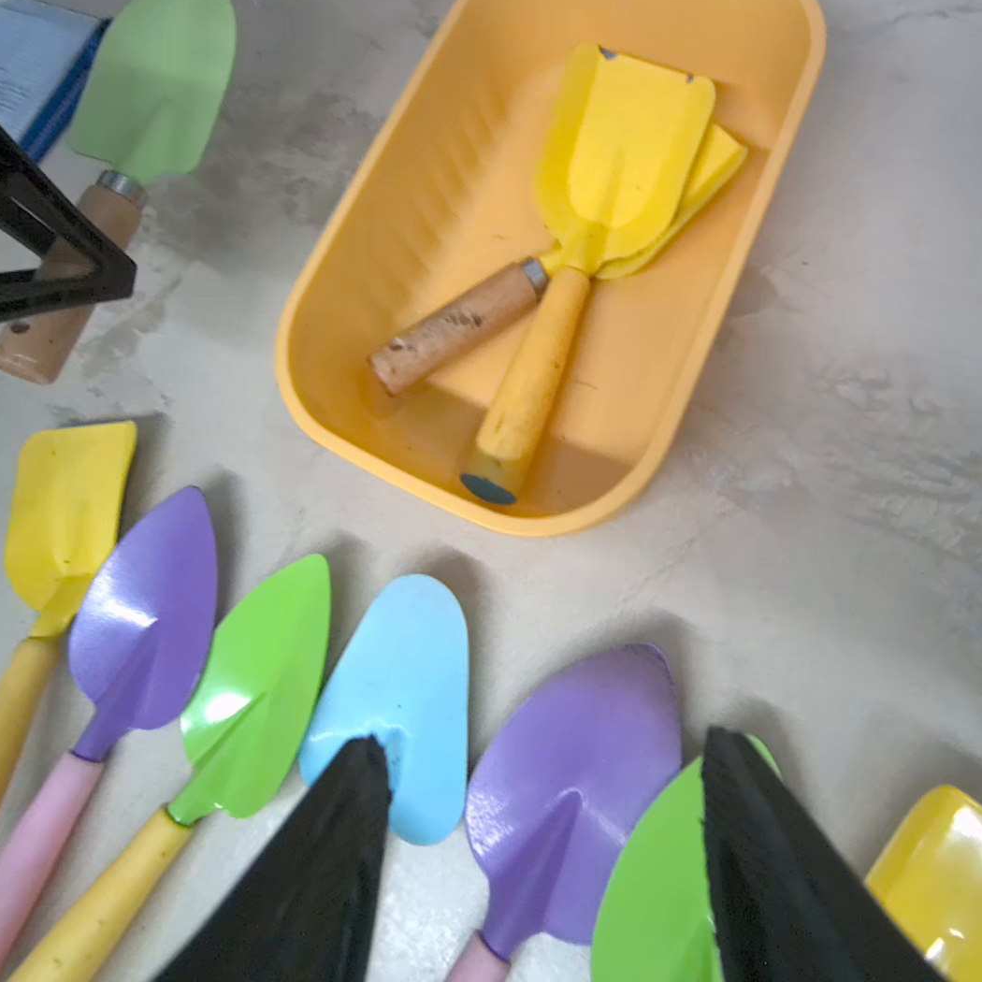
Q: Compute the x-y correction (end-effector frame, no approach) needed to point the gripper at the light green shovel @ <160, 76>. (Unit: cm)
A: left by 18.3 and up by 8.8
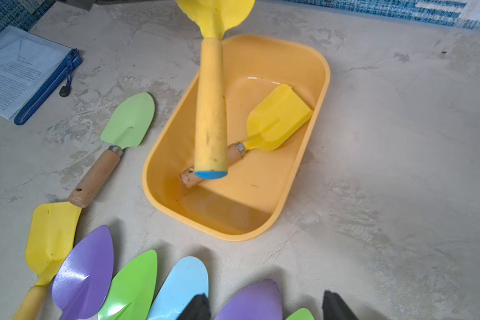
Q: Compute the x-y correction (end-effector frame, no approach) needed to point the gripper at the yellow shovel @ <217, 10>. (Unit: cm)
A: left by 4.2 and up by 12.3
